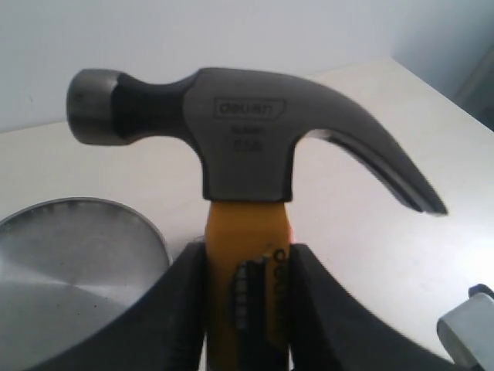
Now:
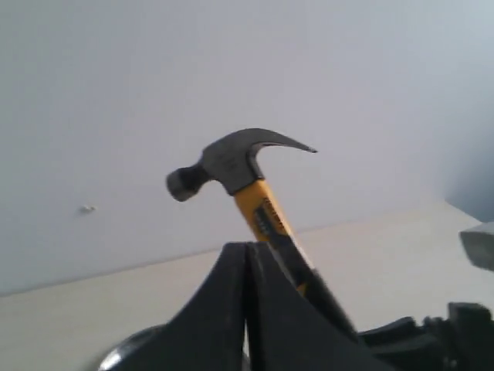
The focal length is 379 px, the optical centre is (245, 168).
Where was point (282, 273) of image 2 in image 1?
on the gripper
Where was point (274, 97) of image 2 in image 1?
out of view
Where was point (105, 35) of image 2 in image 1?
out of view
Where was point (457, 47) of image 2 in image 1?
out of view
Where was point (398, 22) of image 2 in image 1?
out of view
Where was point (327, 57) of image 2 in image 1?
out of view
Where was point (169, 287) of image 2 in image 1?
[71, 157]
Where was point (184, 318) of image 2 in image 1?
on the gripper
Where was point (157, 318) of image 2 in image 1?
[56, 194]
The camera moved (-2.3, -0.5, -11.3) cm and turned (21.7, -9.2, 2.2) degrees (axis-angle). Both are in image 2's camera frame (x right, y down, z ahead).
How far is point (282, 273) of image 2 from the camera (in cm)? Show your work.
Match in image 1: it moves with the camera, so can't triangulate
Depth by eye ~ 9.5 cm
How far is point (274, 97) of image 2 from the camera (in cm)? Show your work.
Match in image 1: out of view, so can't triangulate
Depth by eye ~ 63.7 cm
